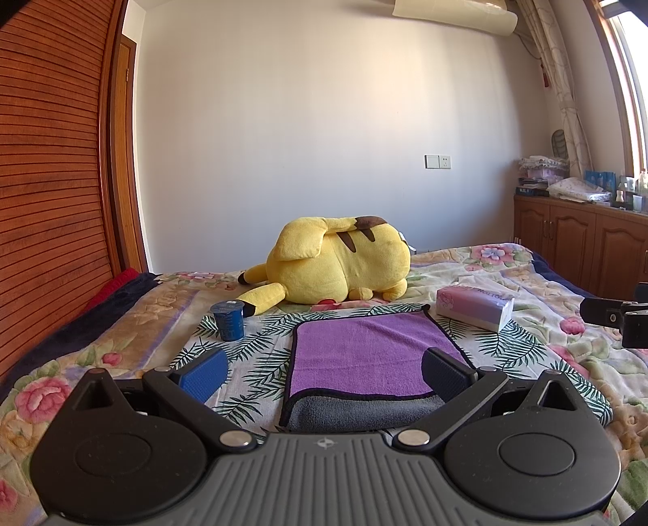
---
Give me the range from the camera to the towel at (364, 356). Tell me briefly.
About 48 centimeters from the camera.
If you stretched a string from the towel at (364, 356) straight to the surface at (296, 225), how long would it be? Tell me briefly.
Estimated: 41 centimeters.
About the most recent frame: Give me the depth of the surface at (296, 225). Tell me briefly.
Somewhere near 76 centimeters.
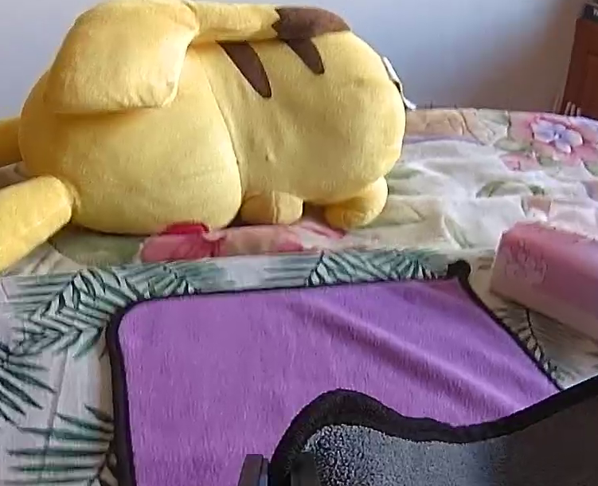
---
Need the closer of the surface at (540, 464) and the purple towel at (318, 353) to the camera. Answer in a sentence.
The surface at (540, 464) is in front.
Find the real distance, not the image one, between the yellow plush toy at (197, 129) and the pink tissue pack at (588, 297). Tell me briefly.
36 centimeters
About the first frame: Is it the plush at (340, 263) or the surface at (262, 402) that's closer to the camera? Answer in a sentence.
The surface at (262, 402) is nearer the lens.
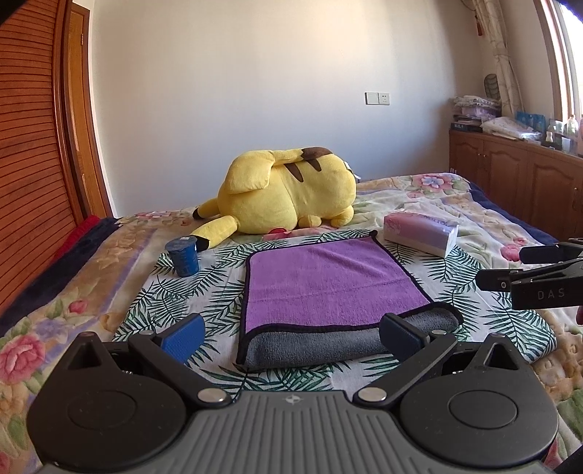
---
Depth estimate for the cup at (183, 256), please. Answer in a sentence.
I'd estimate 50 centimeters.
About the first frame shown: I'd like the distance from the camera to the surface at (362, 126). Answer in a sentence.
That's 160 centimeters.
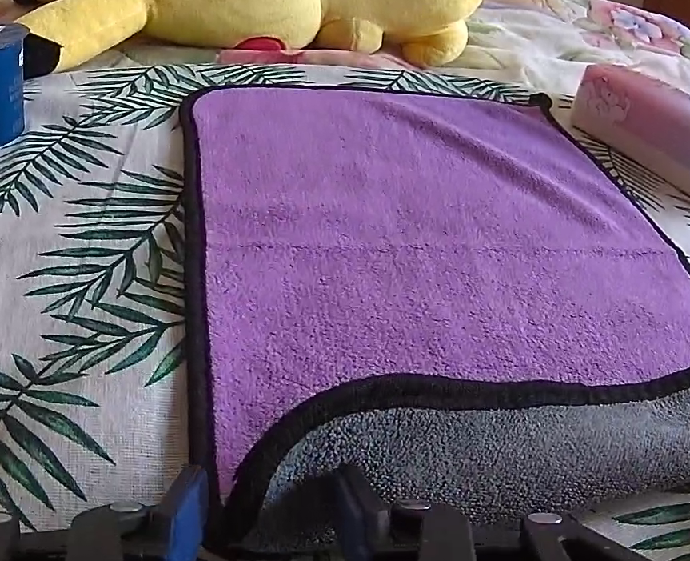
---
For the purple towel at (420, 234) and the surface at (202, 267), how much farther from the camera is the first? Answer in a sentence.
Depth difference is 5 centimeters.
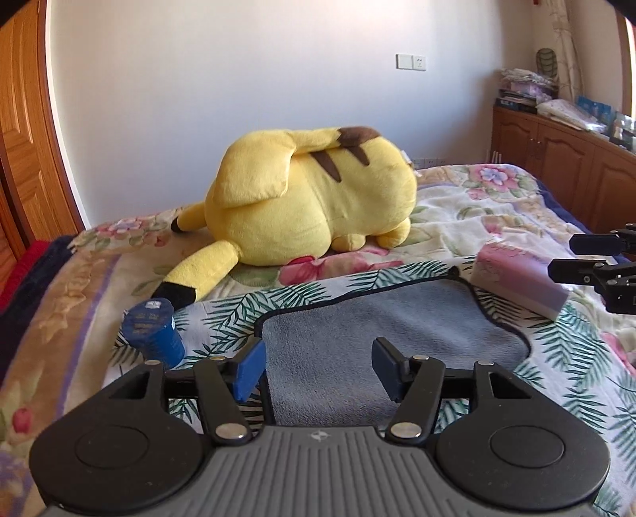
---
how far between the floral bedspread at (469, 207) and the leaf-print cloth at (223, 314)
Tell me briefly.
approx 62 centimeters
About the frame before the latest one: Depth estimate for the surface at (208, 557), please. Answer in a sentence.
The camera is 16 centimeters from the surface at (208, 557).
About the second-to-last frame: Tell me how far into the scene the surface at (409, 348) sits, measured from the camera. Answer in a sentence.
That's 23 centimeters.
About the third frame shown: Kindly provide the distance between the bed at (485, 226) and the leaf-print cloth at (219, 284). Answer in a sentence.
The distance is about 73 centimeters.
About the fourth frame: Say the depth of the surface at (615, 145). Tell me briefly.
Depth: 44 centimeters.
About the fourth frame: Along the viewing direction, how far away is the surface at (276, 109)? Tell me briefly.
Depth: 37 centimeters.
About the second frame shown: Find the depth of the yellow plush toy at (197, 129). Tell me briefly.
Looks like 52 centimeters.
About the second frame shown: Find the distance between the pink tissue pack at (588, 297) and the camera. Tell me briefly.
Around 43 centimeters.
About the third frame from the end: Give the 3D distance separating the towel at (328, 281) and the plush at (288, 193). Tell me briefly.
approx 33 centimeters
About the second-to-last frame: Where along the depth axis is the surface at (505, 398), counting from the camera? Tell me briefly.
Approximately 19 centimeters.
